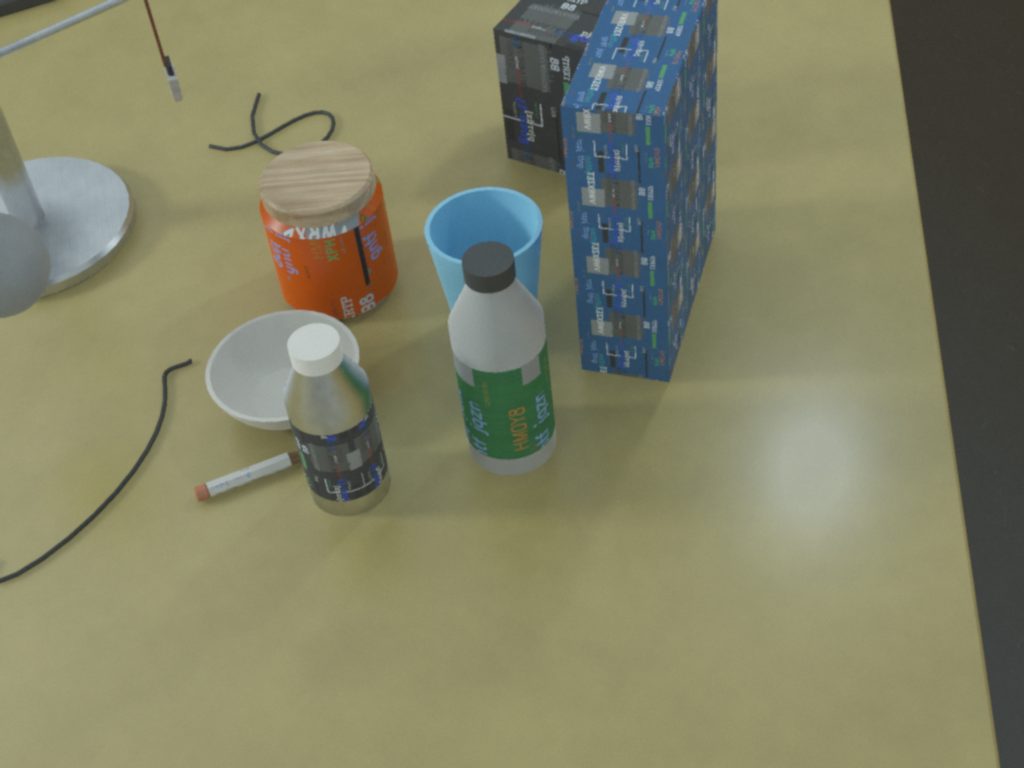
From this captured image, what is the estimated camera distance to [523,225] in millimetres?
1006

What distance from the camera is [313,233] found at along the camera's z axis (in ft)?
3.29

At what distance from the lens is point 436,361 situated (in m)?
1.03

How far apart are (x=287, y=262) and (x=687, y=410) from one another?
11.33 inches

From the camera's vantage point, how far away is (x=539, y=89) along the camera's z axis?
1.10 m

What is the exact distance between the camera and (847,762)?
2.611ft

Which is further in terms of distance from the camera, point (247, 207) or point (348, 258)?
point (247, 207)

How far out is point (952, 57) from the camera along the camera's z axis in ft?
9.01

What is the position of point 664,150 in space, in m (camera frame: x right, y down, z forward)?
(0.086, -0.132, 0.854)

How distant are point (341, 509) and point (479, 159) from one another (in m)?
0.35

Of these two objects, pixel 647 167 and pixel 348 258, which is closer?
pixel 647 167

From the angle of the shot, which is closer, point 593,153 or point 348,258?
point 593,153

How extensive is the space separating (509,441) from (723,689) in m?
0.20

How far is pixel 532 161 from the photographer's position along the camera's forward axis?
1158 millimetres

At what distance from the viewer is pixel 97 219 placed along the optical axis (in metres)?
1.14

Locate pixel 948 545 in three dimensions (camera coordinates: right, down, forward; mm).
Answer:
(255, 94, 885)

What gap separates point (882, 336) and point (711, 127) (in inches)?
7.05
